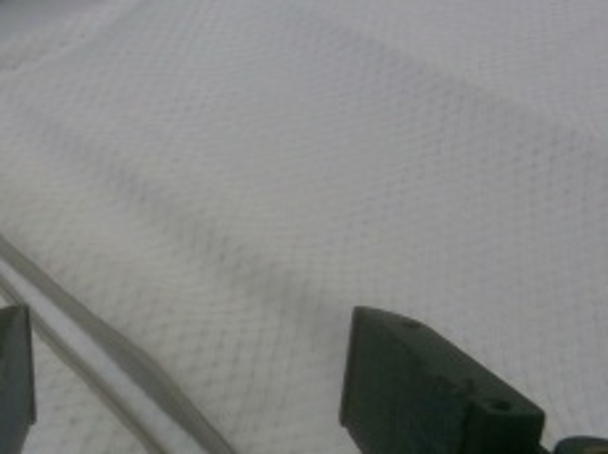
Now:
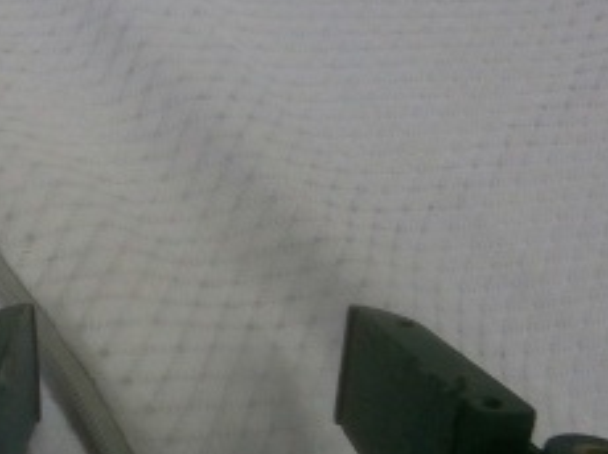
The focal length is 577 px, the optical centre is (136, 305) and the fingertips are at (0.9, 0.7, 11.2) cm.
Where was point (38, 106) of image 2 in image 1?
[91, 228]
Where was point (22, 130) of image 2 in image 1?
[85, 241]
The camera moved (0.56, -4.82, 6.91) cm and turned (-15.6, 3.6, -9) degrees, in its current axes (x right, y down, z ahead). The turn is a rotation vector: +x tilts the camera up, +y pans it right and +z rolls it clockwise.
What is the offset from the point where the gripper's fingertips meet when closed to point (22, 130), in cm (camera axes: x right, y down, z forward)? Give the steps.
In image 1: (85, 241)
Lens distortion: small
Corrected for the turn = (85, 241) rotated by (15.6, -3.6, 9) degrees = (68, 61)
Shift in y = 61 − 130 = -69 px
Pixels from centre = 61 − 305 = -244 px
Depth = (focal length × move down − pixels from centre × move ahead) / shift = (577 × (-4.82) − (-244) × 6.91) / (-69) = (-2781.14 − (-1686.04)) / (-69) = -1095.1 / (-69) = 15.9 cm
Right of the camera = (x − centre x) × depth / focal length = (22 − 136) × 15.9 / 577 = -3.1 cm
Down from the camera = (y − centre y) × depth / focal length = (130 − 305) × 15.9 / 577 = -4.8 cm
Offset = (right, down, depth) − fingertips = (-3.1, -4.8, 15.9) − (0.9, 0.7, 11.2) = (-4.0, -5.5, 4.7) cm
Between the fingers? no
